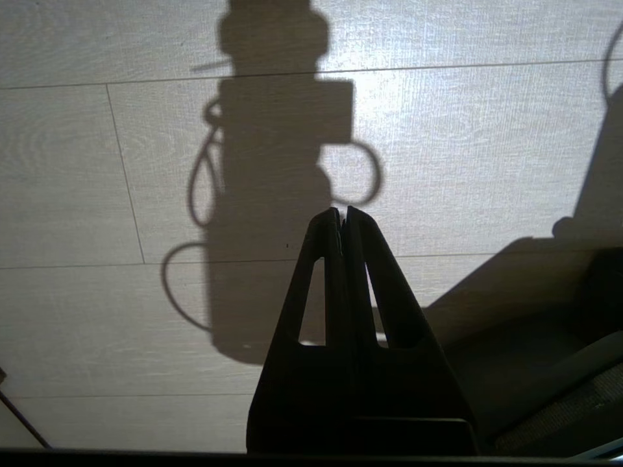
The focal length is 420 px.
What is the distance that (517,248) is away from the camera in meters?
0.47

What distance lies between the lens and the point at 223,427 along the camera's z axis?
0.58 metres

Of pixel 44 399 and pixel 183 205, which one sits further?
pixel 44 399

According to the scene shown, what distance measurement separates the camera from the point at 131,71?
400 millimetres

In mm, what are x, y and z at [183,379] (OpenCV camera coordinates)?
(-166, 190, 545)

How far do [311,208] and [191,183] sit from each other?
5.06 inches

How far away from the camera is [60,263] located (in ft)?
1.57

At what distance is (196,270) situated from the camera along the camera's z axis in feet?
1.58

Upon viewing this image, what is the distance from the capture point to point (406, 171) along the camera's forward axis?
436mm

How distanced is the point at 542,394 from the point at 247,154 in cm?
33.0

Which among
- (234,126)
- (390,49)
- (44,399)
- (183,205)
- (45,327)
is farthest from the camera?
(44,399)

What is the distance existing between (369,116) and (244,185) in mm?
145

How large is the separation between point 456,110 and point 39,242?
0.47 metres

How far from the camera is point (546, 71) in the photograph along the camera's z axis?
39.9 centimetres

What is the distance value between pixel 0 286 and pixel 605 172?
27.00 inches

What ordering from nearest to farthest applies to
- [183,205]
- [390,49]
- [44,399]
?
[390,49], [183,205], [44,399]

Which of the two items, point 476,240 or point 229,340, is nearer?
point 476,240

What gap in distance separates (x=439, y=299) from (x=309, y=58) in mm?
299

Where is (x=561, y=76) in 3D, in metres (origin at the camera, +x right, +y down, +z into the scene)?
(0.234, -0.147, 0.400)

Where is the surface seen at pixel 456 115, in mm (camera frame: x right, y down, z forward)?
(141, -114, 415)

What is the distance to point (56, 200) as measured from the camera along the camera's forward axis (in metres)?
0.45

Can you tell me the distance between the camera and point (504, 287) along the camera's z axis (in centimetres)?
48.4

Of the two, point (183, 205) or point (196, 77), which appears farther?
point (183, 205)
